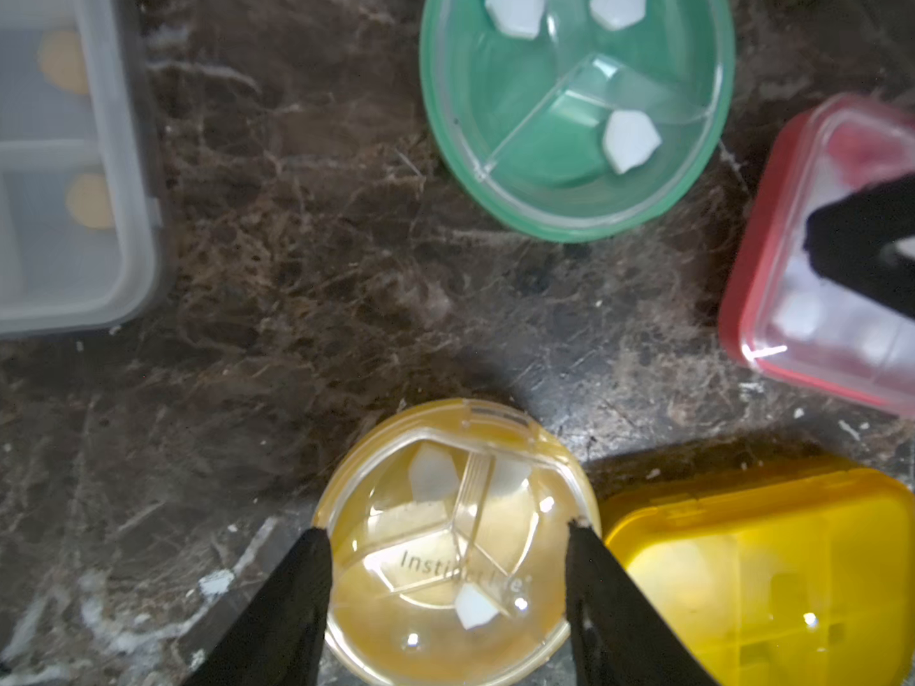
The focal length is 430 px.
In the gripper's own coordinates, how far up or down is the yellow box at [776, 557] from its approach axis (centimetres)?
You'd move 2.3 centimetres down.
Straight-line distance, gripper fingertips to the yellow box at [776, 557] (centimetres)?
Around 9.6 centimetres, I'd say.
